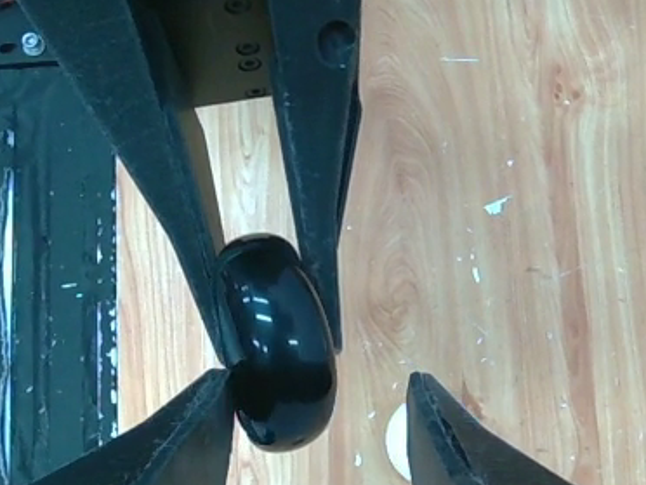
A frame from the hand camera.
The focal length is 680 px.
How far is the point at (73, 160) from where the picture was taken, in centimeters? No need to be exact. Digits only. 42
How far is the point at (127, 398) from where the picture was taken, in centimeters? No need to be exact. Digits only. 39
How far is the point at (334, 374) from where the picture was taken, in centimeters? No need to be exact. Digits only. 15
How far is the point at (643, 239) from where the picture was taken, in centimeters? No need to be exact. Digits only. 39
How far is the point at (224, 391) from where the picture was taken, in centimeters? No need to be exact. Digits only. 14
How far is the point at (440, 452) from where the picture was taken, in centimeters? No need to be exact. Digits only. 10
